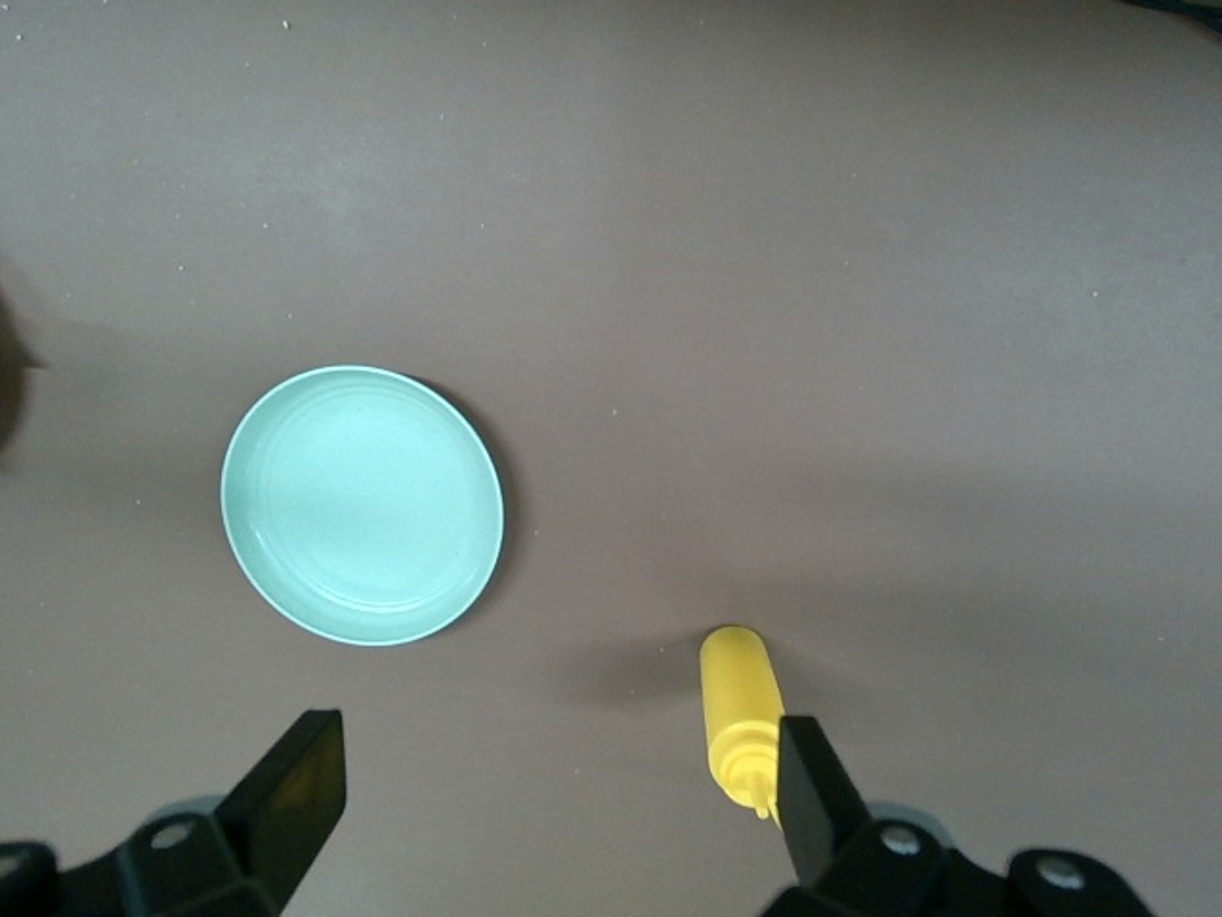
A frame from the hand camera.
The mint green plate located at 363,507 width?
Maybe 7.7 inches.
Could you work out the distance between the mint green plate located at 363,507 and the yellow squeeze bottle located at 739,688?
Roughly 11.3 inches in a straight line.
Estimate the distance between the camera and the mint green plate located at 363,507.
Approximately 20.6 inches.
